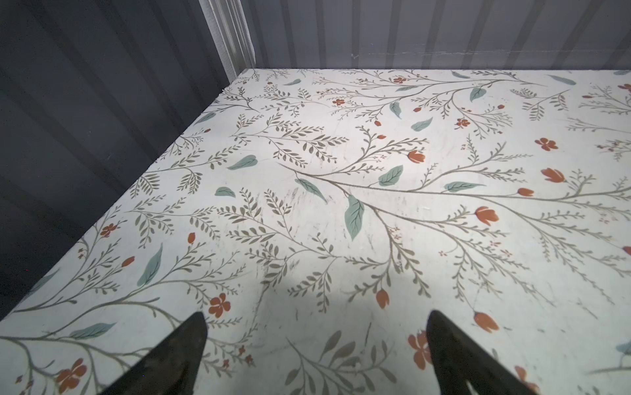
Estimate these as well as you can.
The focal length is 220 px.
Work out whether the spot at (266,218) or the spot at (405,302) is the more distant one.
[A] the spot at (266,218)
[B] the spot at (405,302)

A

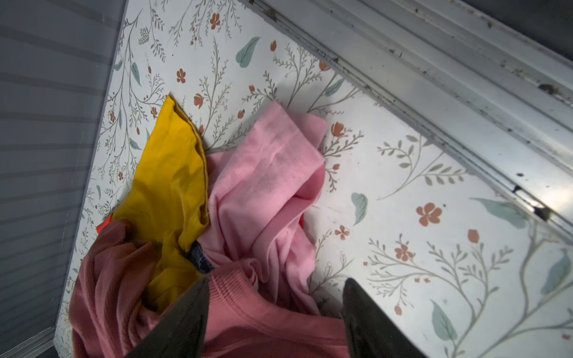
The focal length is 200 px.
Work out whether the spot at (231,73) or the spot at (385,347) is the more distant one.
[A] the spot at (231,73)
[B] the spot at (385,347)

A

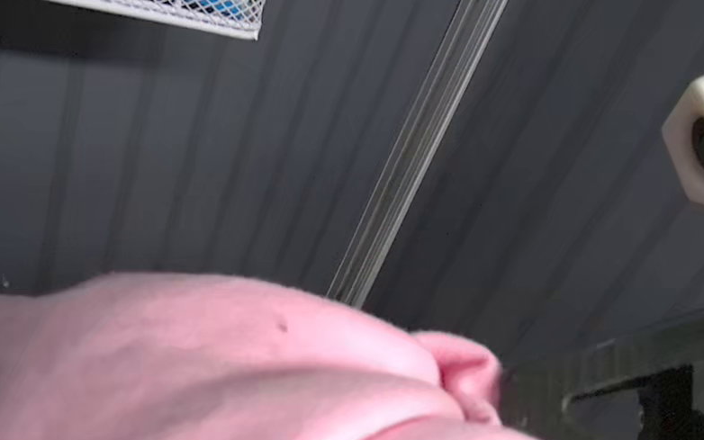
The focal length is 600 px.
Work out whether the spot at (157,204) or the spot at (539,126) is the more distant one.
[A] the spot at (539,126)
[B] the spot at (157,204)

A

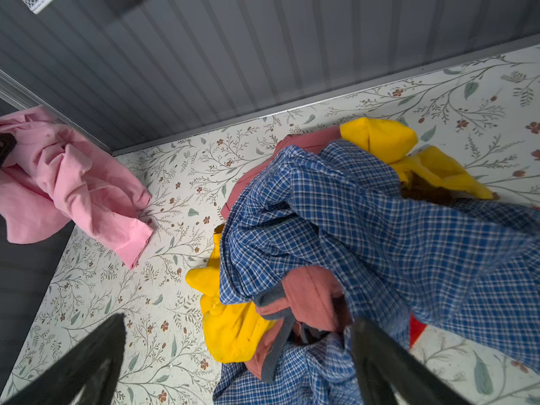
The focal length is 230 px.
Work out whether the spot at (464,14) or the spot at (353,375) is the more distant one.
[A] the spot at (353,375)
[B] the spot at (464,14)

B

